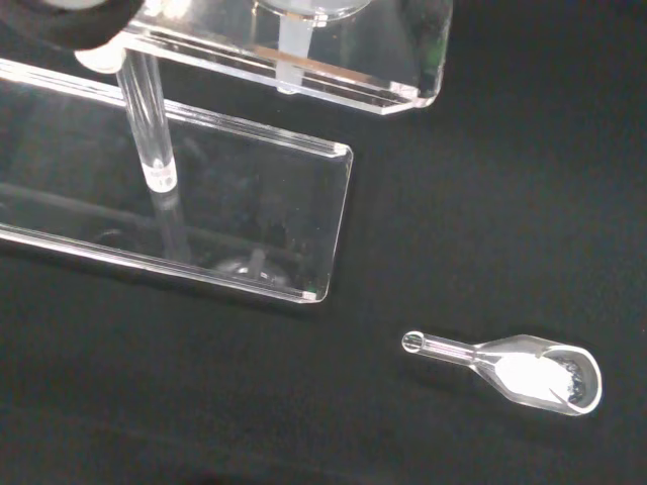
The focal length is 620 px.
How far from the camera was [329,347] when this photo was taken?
1.063ft

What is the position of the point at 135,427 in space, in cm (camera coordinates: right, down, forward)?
(-9.1, 8.8, 29.7)

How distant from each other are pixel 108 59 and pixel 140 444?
0.187 m

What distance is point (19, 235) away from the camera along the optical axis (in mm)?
317

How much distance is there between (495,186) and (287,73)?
23.6cm

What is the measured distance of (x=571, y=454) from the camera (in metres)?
0.326

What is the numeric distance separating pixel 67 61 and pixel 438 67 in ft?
0.863

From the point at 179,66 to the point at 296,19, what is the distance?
0.220 metres

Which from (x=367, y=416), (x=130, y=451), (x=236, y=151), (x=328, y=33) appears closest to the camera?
(x=328, y=33)

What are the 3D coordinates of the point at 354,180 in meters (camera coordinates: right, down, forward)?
(0.016, -0.037, 0.358)

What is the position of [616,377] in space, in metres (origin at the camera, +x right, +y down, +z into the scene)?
(0.160, 0.074, 0.344)

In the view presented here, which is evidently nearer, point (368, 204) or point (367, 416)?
point (367, 416)

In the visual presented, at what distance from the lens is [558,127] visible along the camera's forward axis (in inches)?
15.42

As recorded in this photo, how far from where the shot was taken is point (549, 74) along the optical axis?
1.327 feet

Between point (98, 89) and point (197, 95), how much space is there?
0.054 m

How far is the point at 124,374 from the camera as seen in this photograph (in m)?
0.304

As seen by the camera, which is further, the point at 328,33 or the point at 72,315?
the point at 72,315

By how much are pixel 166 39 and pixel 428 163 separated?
0.232m

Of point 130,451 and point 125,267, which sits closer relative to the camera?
point 130,451

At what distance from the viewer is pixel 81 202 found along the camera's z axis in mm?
327

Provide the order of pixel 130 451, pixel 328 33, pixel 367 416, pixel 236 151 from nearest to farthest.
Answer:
pixel 328 33
pixel 130 451
pixel 367 416
pixel 236 151

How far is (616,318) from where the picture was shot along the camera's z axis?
1.167 ft

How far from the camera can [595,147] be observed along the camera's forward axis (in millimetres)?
392
